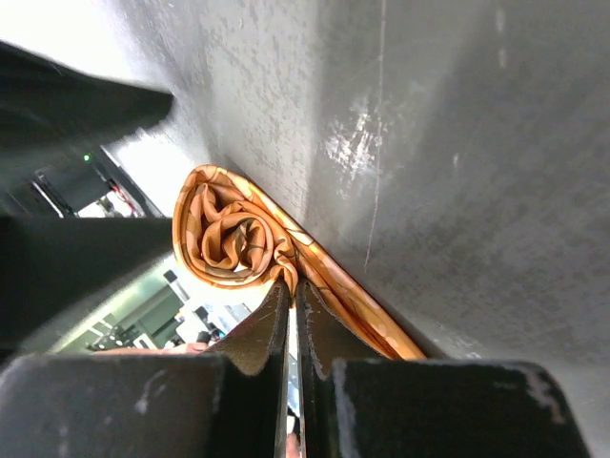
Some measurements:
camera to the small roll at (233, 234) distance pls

Roughly 13.9 centimetres.

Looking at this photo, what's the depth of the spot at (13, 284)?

Roughly 14.7 centimetres.

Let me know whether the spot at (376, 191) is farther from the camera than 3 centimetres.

Yep.

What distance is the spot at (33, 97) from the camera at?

Roughly 10.7 centimetres.

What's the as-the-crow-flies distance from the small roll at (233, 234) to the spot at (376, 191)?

Roughly 7.4 centimetres.

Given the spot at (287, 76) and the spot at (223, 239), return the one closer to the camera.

The spot at (287, 76).

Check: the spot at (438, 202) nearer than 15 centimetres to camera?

Yep.

